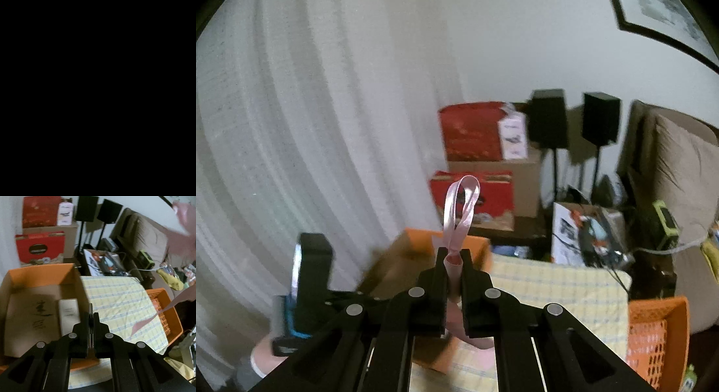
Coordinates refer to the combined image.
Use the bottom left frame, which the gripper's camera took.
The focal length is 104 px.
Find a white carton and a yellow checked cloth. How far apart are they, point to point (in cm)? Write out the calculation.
White carton: pixel (68, 315), depth ~ 25.7 cm
Yellow checked cloth: pixel (117, 301), depth ~ 39.7 cm
Difference in the image plane ~ 16.7 cm
Depth difference = 39.7 - 25.7 = 14.0 cm
Distance = sqrt(difference in the image plane**2 + depth difference**2) = sqrt(16.7**2 + 14.0**2) = 21.8 cm
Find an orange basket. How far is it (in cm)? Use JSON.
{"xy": [173, 315], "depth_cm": 48.1}
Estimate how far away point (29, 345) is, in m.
0.18
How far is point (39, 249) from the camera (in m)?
0.52
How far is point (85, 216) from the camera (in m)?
0.61
